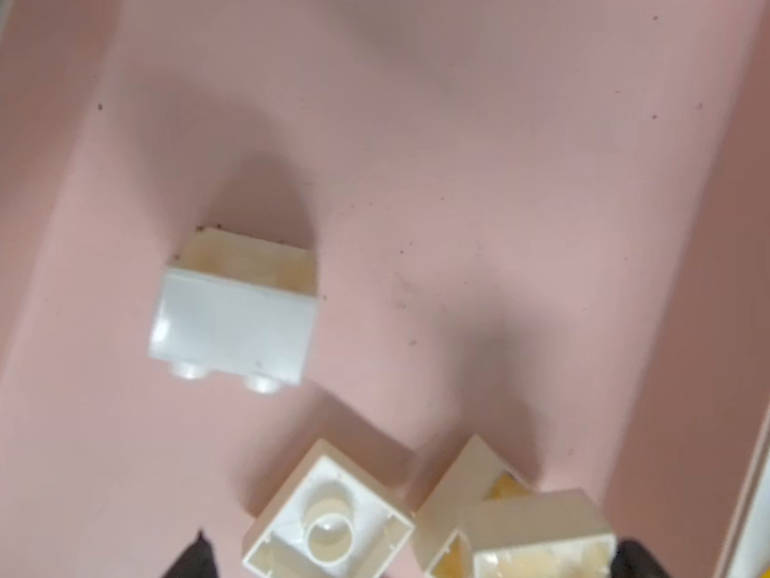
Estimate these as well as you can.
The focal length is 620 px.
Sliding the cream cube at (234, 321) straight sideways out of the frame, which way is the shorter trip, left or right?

left

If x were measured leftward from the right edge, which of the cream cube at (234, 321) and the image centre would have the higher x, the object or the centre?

the object

